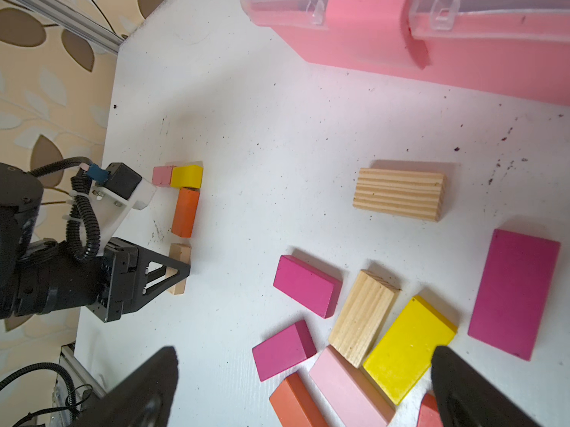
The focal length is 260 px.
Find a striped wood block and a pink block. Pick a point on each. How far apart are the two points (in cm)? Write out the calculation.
Striped wood block: pixel (399, 194), depth ≈ 18.1 cm
Pink block: pixel (163, 176), depth ≈ 38.7 cm
Difference across the image ≈ 27.9 cm
Depth difference = 38.7 - 18.1 = 20.6 cm
Distance = √(difference across the image² + depth difference²) = √(27.9² + 20.6²) = 34.7 cm
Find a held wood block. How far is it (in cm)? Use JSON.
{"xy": [178, 286], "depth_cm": 33.3}
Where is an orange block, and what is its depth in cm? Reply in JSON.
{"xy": [185, 211], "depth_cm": 33.9}
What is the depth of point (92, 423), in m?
0.06
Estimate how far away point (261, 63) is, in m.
0.31
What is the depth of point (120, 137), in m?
0.56
